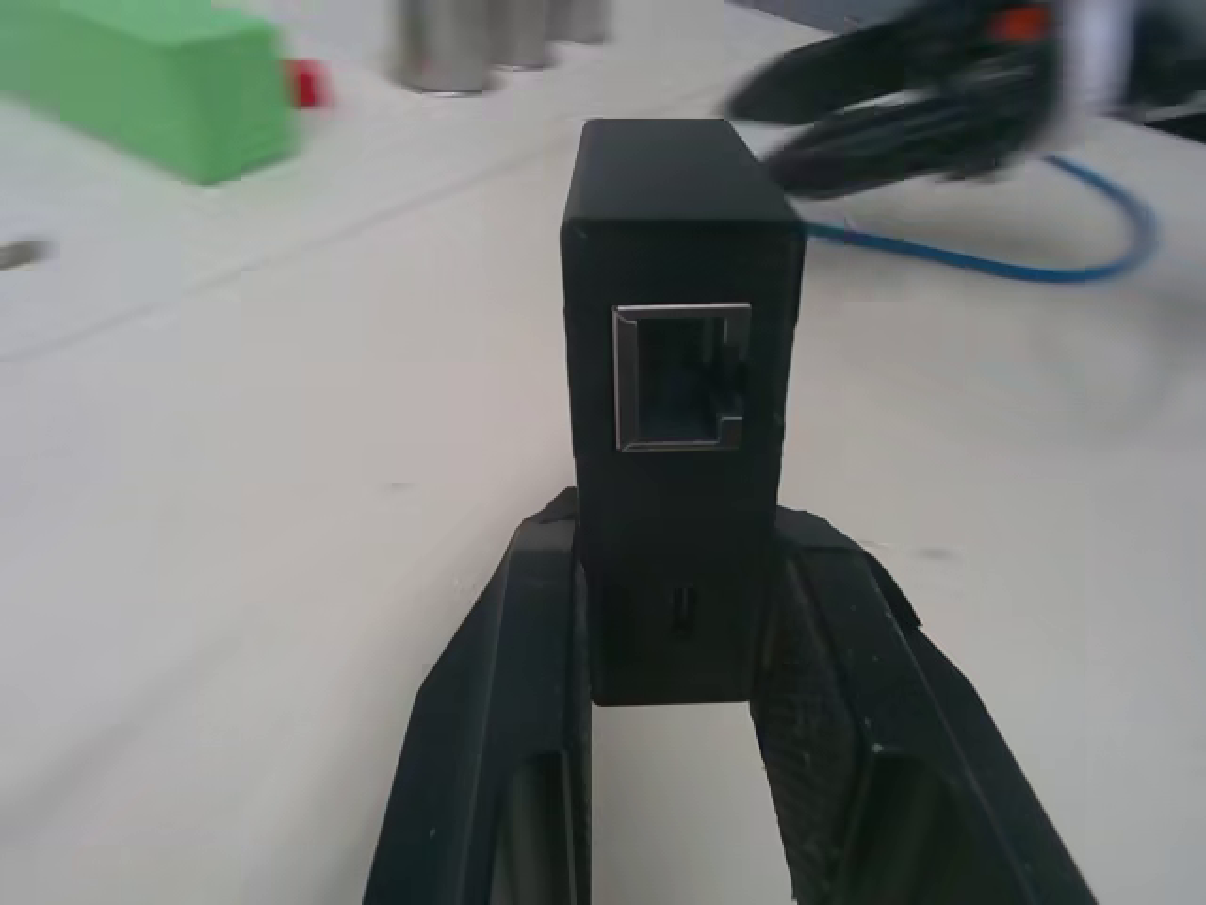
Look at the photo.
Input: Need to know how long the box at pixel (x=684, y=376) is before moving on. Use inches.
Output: 2.9 inches
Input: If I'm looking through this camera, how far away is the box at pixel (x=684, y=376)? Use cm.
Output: 7.1 centimeters
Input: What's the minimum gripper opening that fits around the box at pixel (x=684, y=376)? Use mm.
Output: 21 millimeters
